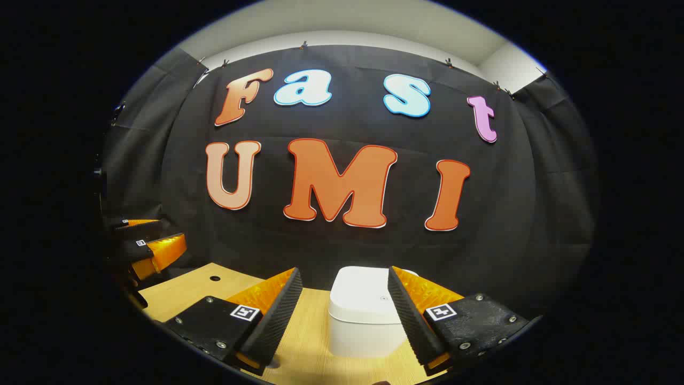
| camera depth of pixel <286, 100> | 0.449 m |
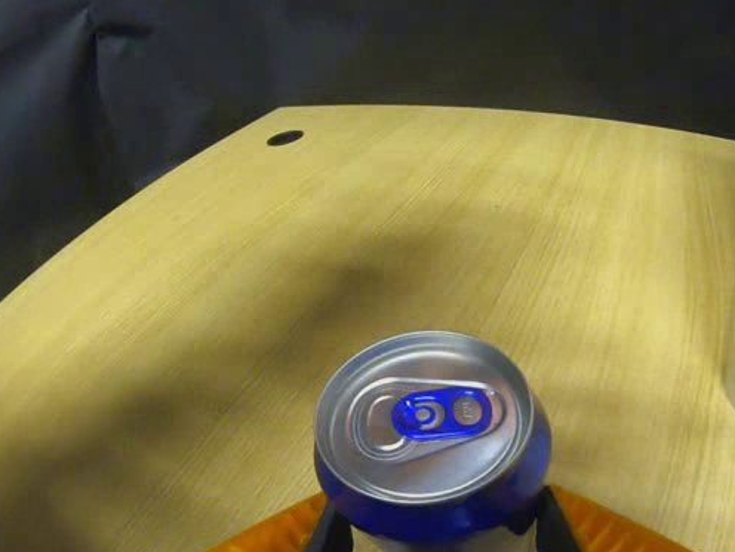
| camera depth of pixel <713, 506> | 0.148 m |
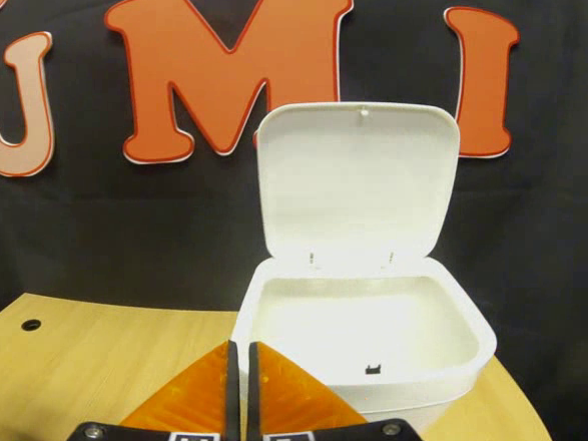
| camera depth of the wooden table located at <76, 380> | 0.384 m |
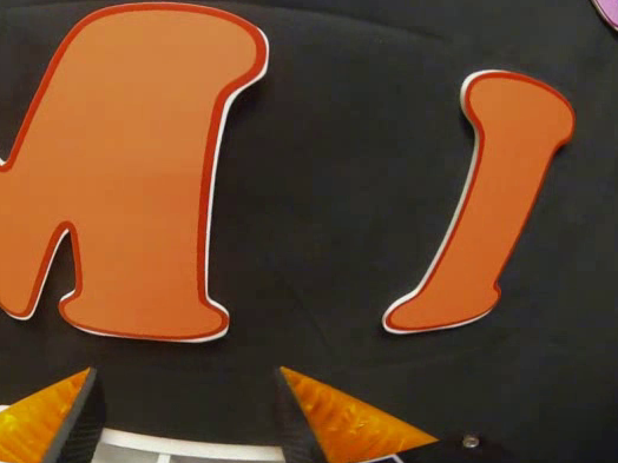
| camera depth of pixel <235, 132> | 0.212 m |
